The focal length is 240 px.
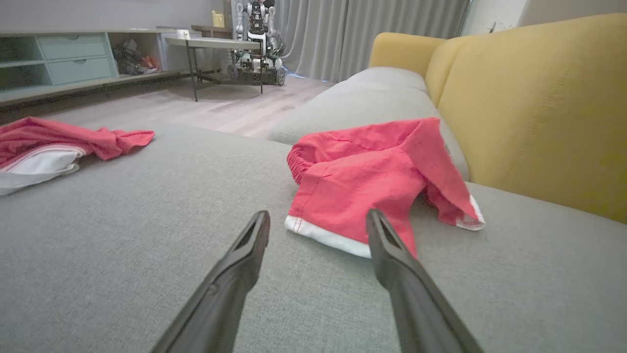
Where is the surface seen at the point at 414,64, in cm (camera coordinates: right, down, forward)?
(97.8, -107.5, 233.0)

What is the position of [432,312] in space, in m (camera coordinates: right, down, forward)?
(0.031, 0.035, 0.063)

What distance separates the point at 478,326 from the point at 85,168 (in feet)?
1.67

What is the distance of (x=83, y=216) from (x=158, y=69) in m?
2.42

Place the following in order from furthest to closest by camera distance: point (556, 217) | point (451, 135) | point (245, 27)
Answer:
1. point (245, 27)
2. point (451, 135)
3. point (556, 217)

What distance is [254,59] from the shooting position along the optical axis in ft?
8.99

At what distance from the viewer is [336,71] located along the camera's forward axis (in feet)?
11.38

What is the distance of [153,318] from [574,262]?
0.43 metres

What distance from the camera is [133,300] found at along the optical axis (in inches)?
7.67

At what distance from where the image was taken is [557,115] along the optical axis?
1.382 ft

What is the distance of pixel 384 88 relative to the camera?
1.20m

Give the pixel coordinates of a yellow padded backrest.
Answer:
(539, 98)

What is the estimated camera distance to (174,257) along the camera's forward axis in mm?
228

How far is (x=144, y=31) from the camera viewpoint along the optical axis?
1938mm

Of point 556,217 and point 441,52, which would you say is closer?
point 556,217

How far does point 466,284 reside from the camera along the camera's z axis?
22.5 cm

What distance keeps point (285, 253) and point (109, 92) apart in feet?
8.74

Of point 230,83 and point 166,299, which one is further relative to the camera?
point 230,83
